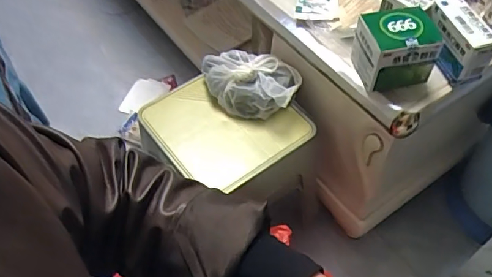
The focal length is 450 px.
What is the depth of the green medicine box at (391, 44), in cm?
61.2
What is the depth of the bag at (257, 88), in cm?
78.2
